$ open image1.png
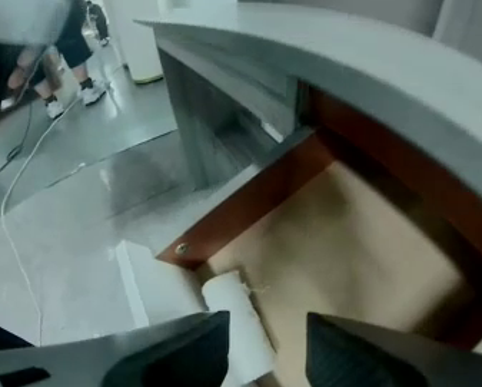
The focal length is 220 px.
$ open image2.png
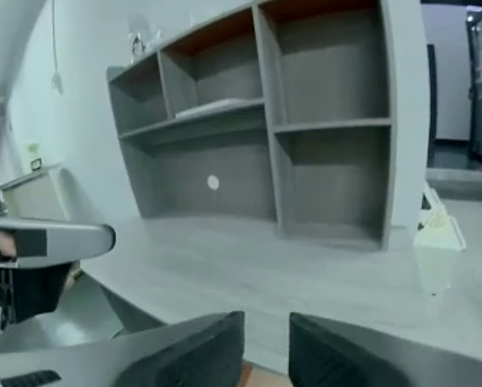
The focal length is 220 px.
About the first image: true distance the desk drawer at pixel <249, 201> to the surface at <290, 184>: 0.041 m.
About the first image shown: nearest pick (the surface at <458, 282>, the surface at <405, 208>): The surface at <458, 282>.
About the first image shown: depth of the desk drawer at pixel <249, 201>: 0.174 m.
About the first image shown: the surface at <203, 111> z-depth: 0.826 m.
